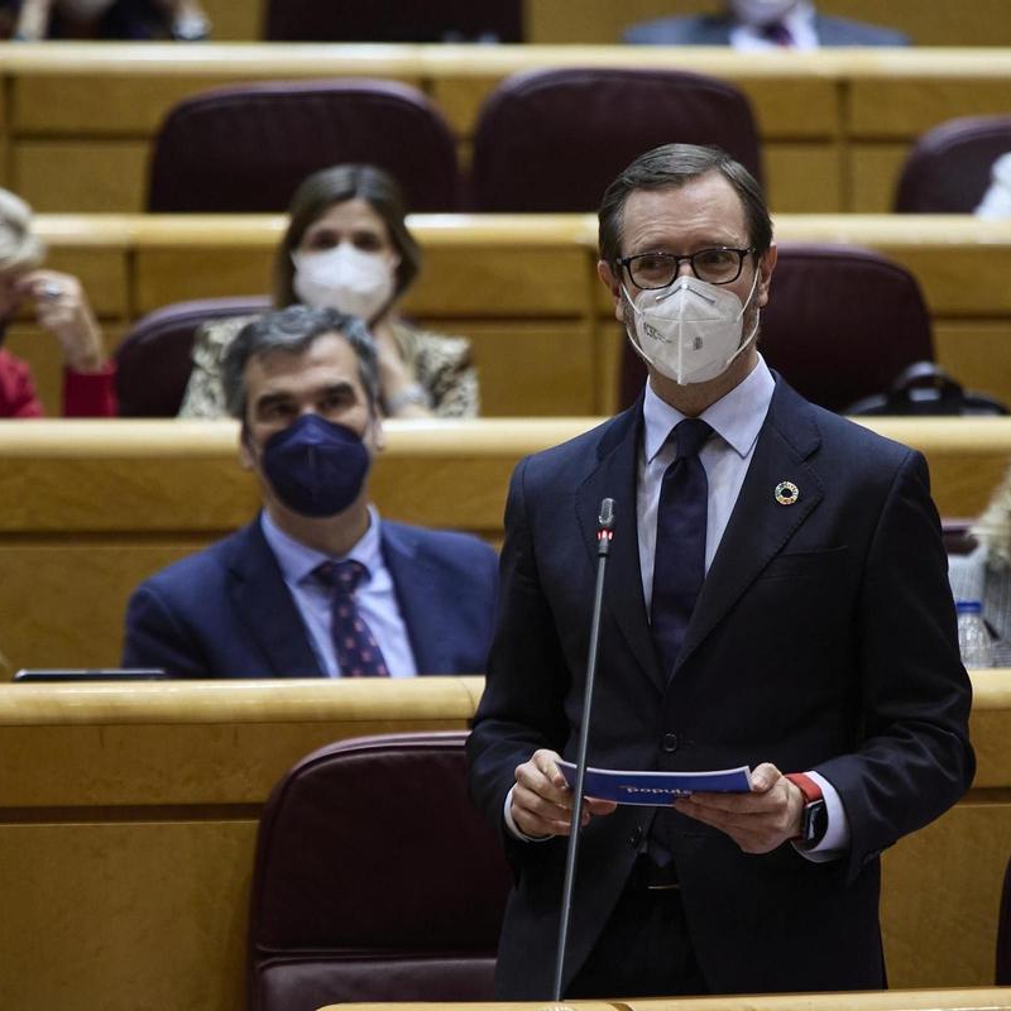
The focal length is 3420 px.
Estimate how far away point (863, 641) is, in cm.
349.7
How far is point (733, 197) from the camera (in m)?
3.511
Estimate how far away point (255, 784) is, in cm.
434.5
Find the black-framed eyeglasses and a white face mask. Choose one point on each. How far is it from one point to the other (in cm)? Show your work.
Black-framed eyeglasses: at (670, 264), depth ≈ 351.9 cm
White face mask: at (690, 327), depth ≈ 347.9 cm
Difference across the image ≈ 7.0 cm
Depth difference = 351.9 − 347.9 = 4.0 cm
Total distance = √(difference across the image² + depth difference²) = √(7.0² + 4.0²) = 8.1 cm
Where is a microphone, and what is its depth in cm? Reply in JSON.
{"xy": [584, 750], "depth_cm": 324.4}
